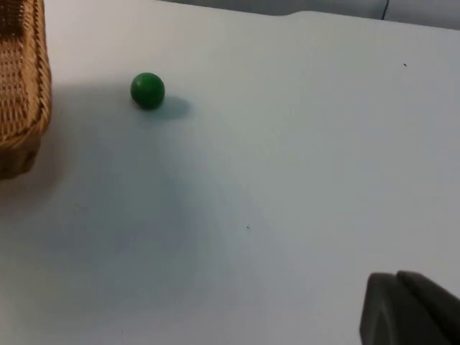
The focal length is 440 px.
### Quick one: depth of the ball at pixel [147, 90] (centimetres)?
54 centimetres

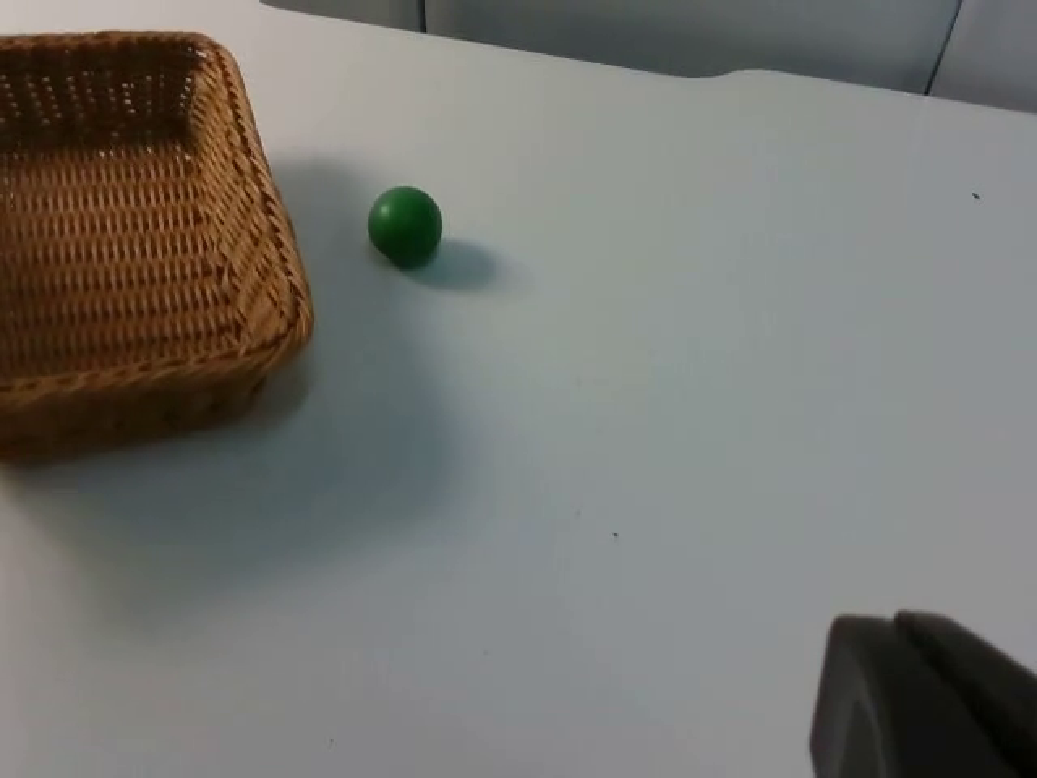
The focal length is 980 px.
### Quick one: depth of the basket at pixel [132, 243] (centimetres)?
58 centimetres

